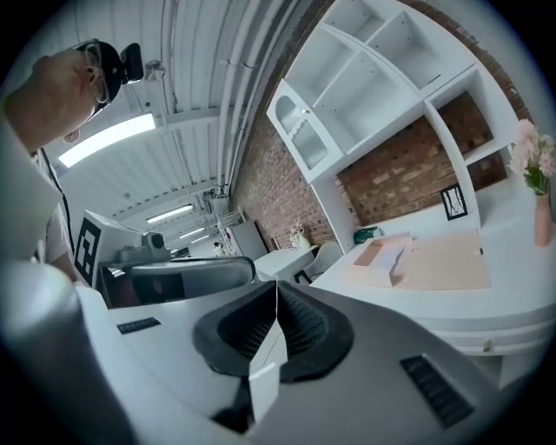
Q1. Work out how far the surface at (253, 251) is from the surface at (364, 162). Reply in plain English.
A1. The surface at (253, 251) and the surface at (364, 162) are 2.39 metres apart.

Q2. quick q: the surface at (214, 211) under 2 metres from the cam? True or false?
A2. false

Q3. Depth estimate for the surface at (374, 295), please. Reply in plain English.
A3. The distance between the lens and the surface at (374, 295) is 0.34 metres.

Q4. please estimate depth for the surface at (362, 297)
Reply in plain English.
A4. The surface at (362, 297) is at a depth of 0.37 metres.

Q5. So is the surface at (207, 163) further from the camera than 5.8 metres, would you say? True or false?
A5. false

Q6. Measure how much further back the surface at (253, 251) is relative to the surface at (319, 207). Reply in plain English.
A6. Compared with the surface at (319, 207), the surface at (253, 251) is farther from the lens by 1.37 metres.

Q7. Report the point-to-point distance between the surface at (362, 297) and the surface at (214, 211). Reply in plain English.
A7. Taking depth into account, the surface at (362, 297) and the surface at (214, 211) are 4.43 metres apart.

